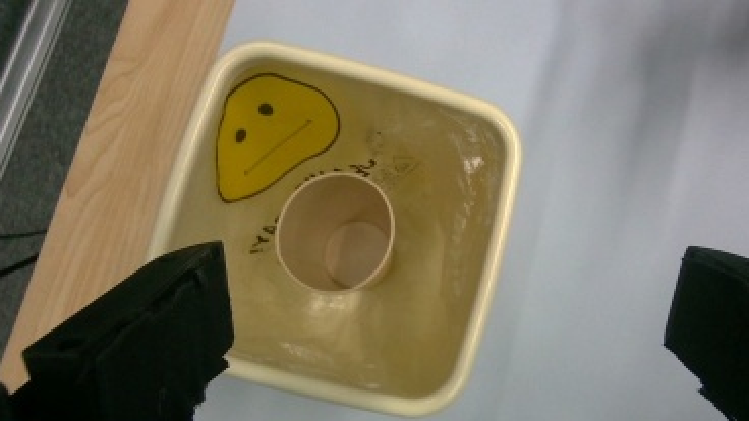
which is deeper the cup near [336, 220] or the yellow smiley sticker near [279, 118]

The cup.

